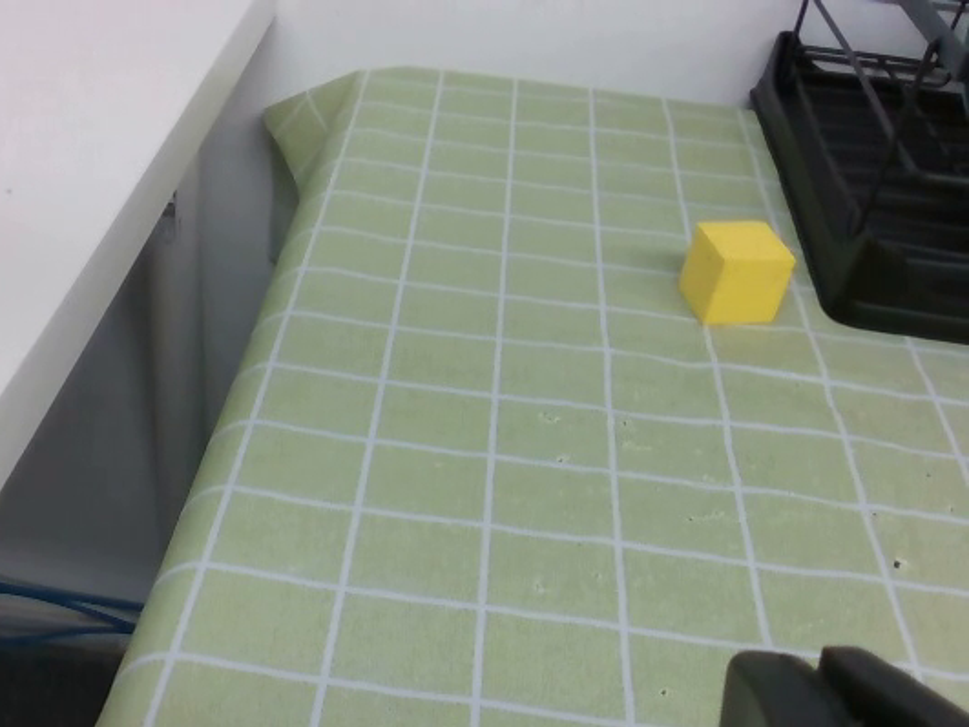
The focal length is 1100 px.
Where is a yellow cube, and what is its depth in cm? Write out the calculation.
Location: (736, 274)
Edge pixels: (683, 272), (791, 272)
Apparent size = 791 - 683 = 108 px
Physical size ≈ 5.2 cm
Distance = focal length * physical size / apparent size = 1100 * 5.2 / 108 = 53.0 cm
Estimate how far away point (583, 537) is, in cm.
41.7
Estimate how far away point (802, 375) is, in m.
0.512
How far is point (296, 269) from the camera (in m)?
0.565
